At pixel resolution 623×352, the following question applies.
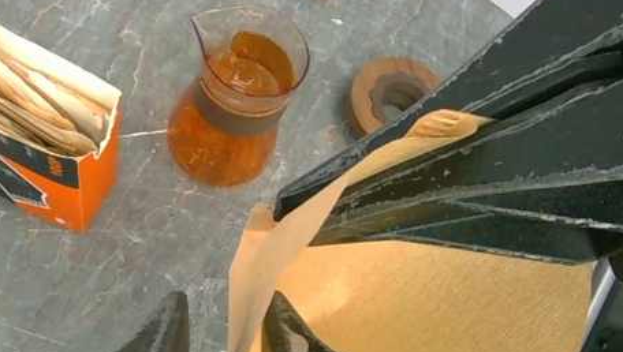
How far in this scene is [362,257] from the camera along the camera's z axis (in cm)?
14.7

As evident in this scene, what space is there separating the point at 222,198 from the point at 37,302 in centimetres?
16.3

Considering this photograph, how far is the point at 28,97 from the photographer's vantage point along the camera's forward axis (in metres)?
0.338

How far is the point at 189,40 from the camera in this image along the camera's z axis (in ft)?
1.741

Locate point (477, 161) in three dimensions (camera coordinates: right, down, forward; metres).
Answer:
(0.031, -0.002, 0.117)

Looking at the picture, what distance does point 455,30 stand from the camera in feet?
2.079

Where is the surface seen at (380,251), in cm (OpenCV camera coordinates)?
(1.6, 1.9, 14.7)

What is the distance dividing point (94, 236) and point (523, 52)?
38.1 cm

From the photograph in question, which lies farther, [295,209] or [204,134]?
[204,134]

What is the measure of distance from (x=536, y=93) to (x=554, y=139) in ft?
0.033

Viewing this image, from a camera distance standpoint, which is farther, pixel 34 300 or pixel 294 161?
pixel 294 161

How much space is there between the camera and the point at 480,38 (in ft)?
2.100

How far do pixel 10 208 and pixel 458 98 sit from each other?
39.1cm

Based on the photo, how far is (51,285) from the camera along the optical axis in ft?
1.329

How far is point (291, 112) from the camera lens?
53.0 centimetres

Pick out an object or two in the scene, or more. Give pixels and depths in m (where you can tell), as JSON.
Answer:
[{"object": "wooden ring", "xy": [391, 90]}, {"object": "filter", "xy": [448, 325], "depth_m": 0.147}]

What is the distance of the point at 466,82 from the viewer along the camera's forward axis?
0.396 feet
